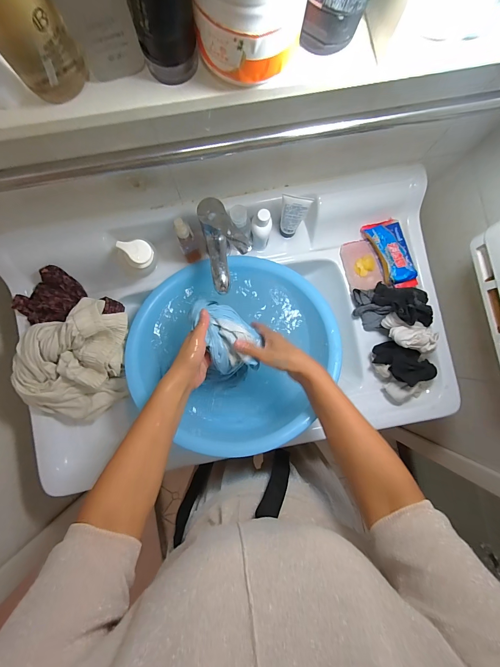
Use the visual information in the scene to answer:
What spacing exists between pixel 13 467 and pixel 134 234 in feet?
1.77

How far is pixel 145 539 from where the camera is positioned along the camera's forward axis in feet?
2.73

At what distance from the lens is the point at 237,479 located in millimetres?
514

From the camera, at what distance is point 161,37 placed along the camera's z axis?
18.6cm

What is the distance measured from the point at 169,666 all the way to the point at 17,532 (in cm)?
59.0

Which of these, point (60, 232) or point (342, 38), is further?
point (60, 232)

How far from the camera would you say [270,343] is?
18.46 inches

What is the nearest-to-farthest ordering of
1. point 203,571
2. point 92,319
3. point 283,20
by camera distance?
point 283,20 < point 203,571 < point 92,319

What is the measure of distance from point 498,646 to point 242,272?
552mm

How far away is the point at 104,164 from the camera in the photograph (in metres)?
0.29

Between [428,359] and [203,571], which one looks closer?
[203,571]

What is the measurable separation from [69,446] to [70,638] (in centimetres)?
39.9

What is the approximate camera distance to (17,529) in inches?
22.29

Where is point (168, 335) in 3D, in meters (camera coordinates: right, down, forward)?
(-0.164, 0.005, 0.578)

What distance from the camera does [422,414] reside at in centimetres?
54.2

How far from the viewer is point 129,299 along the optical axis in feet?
2.05

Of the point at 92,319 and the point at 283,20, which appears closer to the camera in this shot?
the point at 283,20

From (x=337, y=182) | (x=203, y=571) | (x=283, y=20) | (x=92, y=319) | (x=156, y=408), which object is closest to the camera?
(x=283, y=20)

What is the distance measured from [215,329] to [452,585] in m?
0.39

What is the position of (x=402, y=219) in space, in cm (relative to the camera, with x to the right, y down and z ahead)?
(30.8, -23.1, 58.0)

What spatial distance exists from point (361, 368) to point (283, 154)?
17.09 inches

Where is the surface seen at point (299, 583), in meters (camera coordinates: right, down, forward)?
(0.038, 0.195, 0.224)

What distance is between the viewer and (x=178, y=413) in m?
0.41
